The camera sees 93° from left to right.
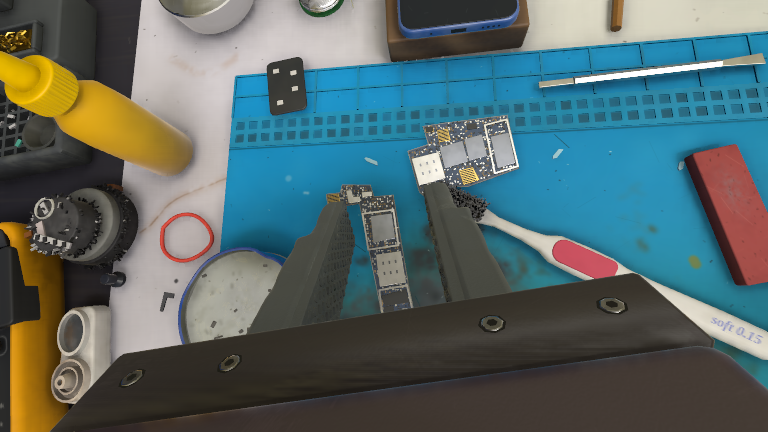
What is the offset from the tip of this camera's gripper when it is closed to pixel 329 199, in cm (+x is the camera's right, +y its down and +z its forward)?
(-3.6, -0.9, 4.3)

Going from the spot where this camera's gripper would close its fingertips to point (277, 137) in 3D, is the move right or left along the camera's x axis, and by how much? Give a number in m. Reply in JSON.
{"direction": "left", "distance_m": 0.073}

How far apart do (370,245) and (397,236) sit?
17 millimetres

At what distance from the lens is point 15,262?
0.722 ft

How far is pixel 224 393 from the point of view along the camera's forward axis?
64 millimetres

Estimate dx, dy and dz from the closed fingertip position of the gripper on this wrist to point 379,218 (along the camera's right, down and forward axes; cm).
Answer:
(-0.5, 0.2, 3.6)

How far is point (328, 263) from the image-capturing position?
134mm

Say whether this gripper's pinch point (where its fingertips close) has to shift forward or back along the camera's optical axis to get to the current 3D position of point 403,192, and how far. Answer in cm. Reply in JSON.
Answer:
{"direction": "forward", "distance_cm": 3.9}

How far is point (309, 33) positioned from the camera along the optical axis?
26.0 centimetres

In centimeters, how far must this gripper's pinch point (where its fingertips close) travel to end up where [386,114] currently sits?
8.2

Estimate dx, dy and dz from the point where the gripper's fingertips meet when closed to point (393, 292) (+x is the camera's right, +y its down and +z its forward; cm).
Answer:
(0.3, 4.5, 2.6)

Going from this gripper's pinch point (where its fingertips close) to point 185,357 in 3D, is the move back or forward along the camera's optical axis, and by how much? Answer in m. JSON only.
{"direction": "back", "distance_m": 0.110}

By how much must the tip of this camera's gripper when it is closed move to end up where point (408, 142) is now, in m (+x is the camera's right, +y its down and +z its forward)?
(0.013, -0.045, 0.045)

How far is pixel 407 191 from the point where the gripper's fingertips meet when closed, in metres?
0.043

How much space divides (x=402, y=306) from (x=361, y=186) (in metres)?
0.076

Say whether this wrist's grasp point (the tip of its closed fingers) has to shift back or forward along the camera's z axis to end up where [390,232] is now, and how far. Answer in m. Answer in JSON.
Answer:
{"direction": "forward", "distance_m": 0.033}

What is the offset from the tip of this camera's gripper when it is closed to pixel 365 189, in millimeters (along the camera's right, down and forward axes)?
(-14, -16, 42)

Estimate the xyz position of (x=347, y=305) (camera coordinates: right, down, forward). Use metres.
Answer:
(-0.021, 0.052, 0.216)

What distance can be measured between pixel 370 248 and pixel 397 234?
0.018m

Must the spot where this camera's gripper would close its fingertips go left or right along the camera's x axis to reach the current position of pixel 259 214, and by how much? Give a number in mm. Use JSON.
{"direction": "left", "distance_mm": 81}
